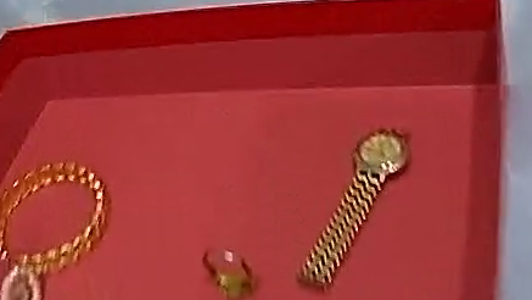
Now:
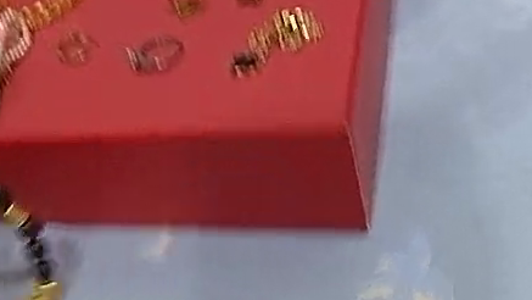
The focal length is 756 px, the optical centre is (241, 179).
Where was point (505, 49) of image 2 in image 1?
out of view
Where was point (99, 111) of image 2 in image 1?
out of view
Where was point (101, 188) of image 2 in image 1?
out of view
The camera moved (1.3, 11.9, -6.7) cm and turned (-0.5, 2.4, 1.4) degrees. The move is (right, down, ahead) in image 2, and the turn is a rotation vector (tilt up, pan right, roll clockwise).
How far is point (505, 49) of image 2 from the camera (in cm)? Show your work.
In image 1: out of view, so can't triangulate
Estimated depth: about 28.7 cm
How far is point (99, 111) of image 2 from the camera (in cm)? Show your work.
In image 1: out of view, so can't triangulate
Estimated depth: about 32.1 cm
